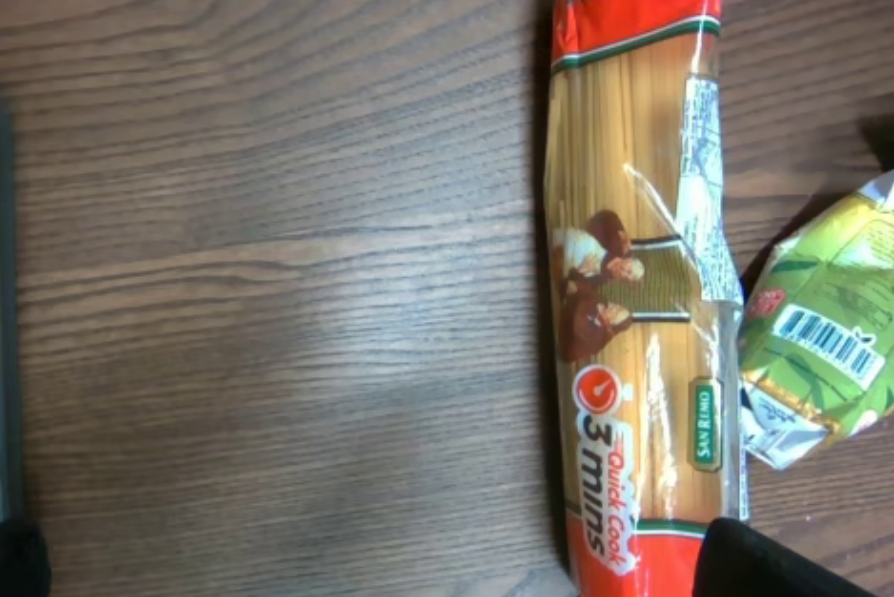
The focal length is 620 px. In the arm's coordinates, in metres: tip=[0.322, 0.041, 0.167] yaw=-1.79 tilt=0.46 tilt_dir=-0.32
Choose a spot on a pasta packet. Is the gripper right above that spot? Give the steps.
Pasta packet: at (649, 300)
Going straight down, the gripper lands at: (337, 413)
Gap right in the image ≈ 0.110 m
Gap up in the image ≈ 0.048 m
Image right, in the arm's axes = (cos(yaw), sin(yaw)) = (cos(-1.79), sin(-1.79)) = (-0.217, -0.976)
Image up, in the arm's axes = (-sin(yaw), cos(yaw)) = (0.976, -0.217)
Move = gap right · image right + gap up · image up = 0.110 · (-0.217, -0.976) + 0.048 · (0.976, -0.217) = (0.023, -0.118) m
New position = tip + move = (0.322, 0.041) + (0.023, -0.118) = (0.345, -0.077) m
Distance to move = √(0.023² + (-0.118)²) = 0.120 m
Lined up (within 0.02 m)? 0.120 ≥ 0.02, so no
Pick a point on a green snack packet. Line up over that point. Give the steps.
Green snack packet: at (856, 319)
Going straight down, the gripper lands at: (337, 413)
Gap right in the image ≈ 0.200 m
Gap up in the image ≈ 0.042 m
Image right, in the arm's axes = (cos(yaw), sin(yaw)) = (cos(-1.79), sin(-1.79)) = (-0.217, -0.976)
Image up, in the arm's axes = (-sin(yaw), cos(yaw)) = (0.976, -0.217)
Move = gap right · image right + gap up · image up = 0.200 · (-0.217, -0.976) + 0.042 · (0.976, -0.217) = (-0.002, -0.204) m
New position = tip + move = (0.322, 0.041) + (-0.002, -0.204) = (0.320, -0.163) m
Distance to move = √((-0.002)² + (-0.204)²) = 0.204 m
Lined up to begin with (within 0.02 m)? 0.204 ≥ 0.02, so no
